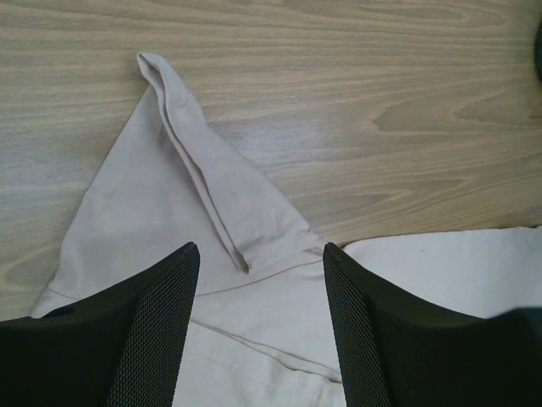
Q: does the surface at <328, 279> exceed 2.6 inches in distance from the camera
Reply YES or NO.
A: YES
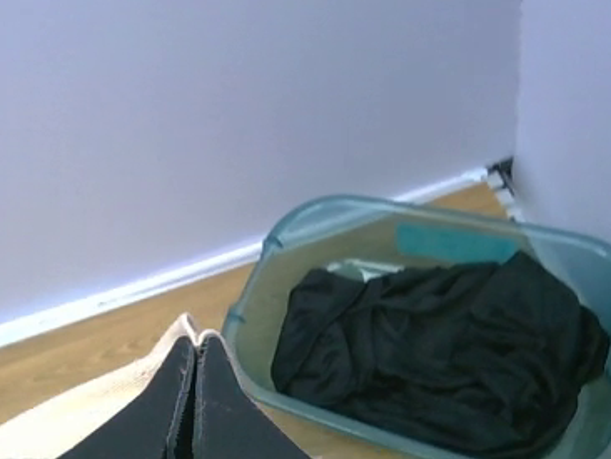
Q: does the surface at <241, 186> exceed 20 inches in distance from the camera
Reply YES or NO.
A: YES
